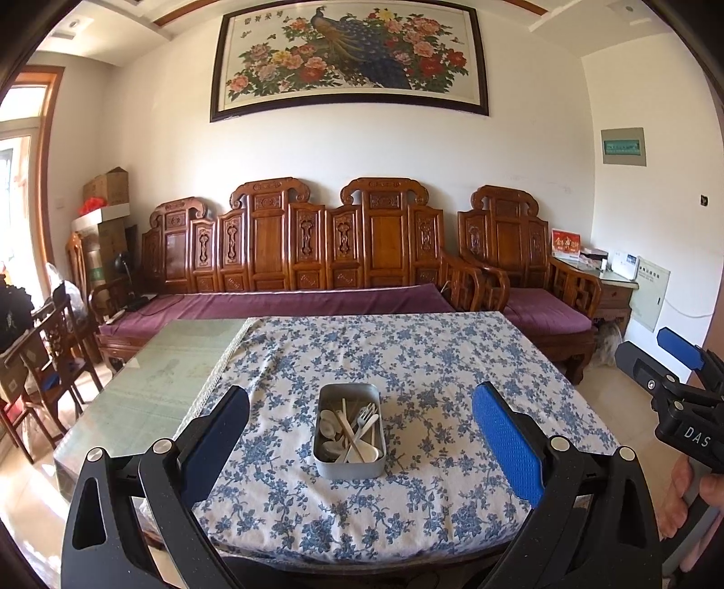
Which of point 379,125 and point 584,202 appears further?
point 584,202

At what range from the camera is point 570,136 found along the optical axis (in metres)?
1.36

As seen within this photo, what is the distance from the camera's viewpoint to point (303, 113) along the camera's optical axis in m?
1.39

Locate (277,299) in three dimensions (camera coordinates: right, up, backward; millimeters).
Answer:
(-469, 48, -1499)

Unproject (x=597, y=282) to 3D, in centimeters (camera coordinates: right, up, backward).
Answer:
(129.6, 14.4, -111.6)

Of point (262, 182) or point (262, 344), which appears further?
point (262, 182)

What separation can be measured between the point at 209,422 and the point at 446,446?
507 millimetres

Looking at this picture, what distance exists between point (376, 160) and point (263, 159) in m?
0.71

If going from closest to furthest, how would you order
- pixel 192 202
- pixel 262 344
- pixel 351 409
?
pixel 351 409 < pixel 262 344 < pixel 192 202

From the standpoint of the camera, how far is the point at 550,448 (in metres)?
0.07

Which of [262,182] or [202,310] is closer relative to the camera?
[202,310]

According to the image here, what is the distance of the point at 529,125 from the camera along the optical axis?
1372 millimetres

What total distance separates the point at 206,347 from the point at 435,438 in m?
0.74

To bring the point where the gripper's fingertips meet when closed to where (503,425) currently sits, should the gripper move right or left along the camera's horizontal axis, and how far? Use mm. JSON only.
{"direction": "right", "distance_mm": 52}

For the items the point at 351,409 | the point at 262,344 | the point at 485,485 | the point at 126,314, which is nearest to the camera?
the point at 485,485

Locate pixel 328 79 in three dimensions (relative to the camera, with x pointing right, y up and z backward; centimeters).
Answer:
(-20.3, 141.4, -128.5)

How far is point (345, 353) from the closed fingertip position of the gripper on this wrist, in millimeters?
675

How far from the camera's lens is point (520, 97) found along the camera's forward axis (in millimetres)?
1291

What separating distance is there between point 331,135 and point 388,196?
533mm

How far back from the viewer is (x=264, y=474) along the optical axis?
0.41 m

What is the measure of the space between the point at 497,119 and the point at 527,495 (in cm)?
205.5

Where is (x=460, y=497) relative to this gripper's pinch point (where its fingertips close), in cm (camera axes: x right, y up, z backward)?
(16.6, -28.3, -23.7)

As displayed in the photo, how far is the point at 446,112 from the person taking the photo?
1.39 m

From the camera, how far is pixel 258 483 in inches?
15.59

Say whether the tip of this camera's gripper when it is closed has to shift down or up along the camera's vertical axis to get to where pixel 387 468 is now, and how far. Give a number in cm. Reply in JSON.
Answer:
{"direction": "down", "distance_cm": 25.3}

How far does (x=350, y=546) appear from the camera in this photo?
29.8 centimetres

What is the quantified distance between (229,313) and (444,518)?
52.30 inches
